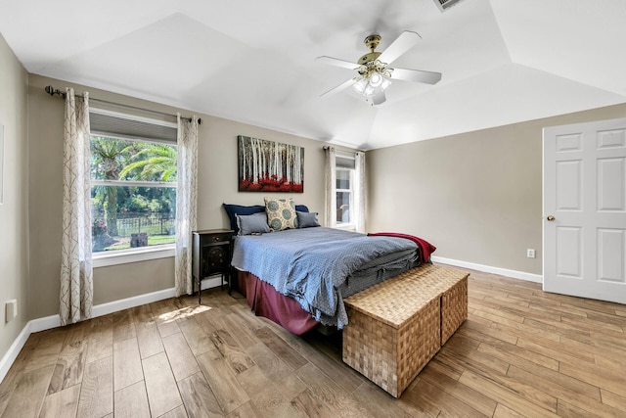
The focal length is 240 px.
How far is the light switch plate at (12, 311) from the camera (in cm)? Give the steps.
Edge pixels: (11, 299), (11, 321)
Actual size: about 15.2 cm
Apparent size = 321 - 299 = 22 px
Depth = focal length * actual size / apparent size = 240 * 15.2 / 22 = 165.8 cm
